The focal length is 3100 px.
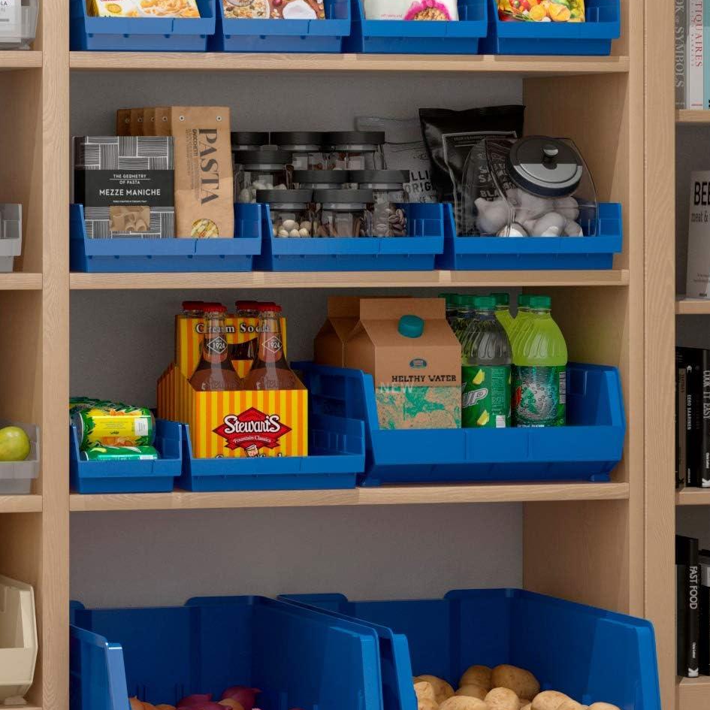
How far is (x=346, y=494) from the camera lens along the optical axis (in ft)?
19.4

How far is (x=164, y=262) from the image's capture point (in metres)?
5.81

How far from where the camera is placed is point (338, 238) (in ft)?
19.3

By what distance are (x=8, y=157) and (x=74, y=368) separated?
0.56 meters

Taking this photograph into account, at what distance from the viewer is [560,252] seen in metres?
6.02

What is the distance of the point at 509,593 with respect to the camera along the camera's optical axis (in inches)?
265

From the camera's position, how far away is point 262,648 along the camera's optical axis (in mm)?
6431

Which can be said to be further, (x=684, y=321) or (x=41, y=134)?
(x=684, y=321)

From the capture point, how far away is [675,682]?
6.20m

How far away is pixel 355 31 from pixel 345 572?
1.34 m

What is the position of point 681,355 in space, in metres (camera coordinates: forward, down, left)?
(6.39, 0.00, -0.67)

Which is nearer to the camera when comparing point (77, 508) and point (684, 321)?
point (77, 508)

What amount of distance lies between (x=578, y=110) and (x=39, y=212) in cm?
132

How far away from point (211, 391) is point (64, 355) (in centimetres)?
33

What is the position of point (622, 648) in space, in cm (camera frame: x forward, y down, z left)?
(594, 56, -51)

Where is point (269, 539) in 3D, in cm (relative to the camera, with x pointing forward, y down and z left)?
(665, 40, 18)

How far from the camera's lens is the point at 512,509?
6.90 m

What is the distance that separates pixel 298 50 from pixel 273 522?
120 centimetres

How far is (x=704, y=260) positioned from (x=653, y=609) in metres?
0.74

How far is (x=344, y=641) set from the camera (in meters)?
5.71
